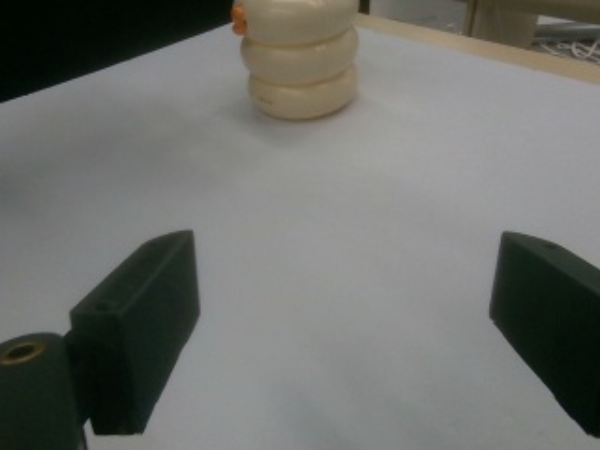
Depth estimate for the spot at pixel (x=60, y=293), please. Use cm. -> 24.0 centimetres, roughly.
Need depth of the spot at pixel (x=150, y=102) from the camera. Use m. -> Around 0.412 metres.
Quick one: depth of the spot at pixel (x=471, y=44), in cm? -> It's 50.9 centimetres away.
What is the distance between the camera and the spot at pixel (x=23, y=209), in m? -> Close to 0.303 metres.
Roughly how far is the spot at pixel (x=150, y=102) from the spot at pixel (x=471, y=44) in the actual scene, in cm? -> About 39.4 centimetres apart.
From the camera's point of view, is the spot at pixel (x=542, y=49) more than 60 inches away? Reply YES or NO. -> YES.
